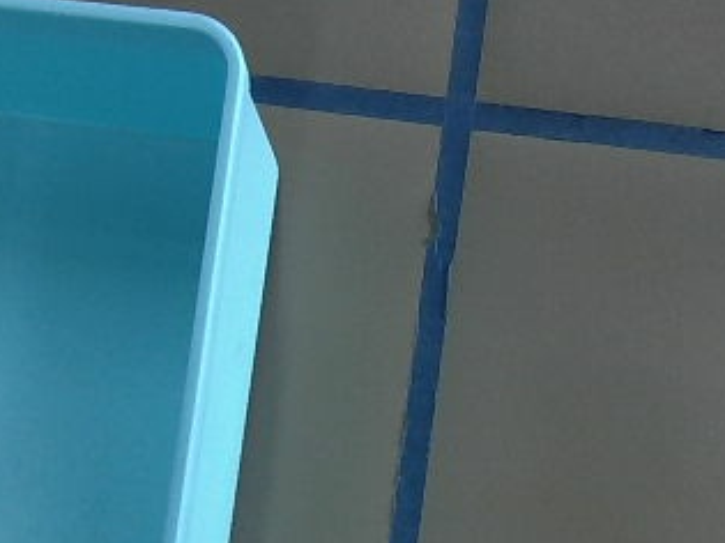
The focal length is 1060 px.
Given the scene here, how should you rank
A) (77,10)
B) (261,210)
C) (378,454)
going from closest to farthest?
(77,10) → (261,210) → (378,454)

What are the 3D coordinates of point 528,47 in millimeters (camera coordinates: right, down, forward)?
(60, -80, 385)

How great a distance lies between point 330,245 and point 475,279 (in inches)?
2.09

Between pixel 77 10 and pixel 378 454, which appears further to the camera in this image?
pixel 378 454

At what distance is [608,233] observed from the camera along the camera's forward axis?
0.374 m

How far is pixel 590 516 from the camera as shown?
0.362 meters

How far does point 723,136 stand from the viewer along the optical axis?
14.73 inches

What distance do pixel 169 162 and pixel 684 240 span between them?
0.606 ft

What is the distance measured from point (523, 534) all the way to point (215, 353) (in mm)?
139

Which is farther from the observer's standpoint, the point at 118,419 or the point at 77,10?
the point at 118,419

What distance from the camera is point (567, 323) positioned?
14.62 inches

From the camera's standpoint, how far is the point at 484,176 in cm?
38.1

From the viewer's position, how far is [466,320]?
0.375 m

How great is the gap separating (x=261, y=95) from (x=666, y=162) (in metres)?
0.147

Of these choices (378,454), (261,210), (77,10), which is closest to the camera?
(77,10)

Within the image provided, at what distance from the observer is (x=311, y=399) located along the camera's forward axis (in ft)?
1.237

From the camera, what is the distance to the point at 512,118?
38.3 centimetres

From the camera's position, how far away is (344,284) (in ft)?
1.250

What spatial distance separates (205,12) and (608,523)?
0.232 m

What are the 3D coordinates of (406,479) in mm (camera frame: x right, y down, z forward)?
(15, 73, 370)

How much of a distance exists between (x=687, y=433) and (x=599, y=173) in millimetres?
97

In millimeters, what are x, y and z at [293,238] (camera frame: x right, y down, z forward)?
(-24, -12, 385)
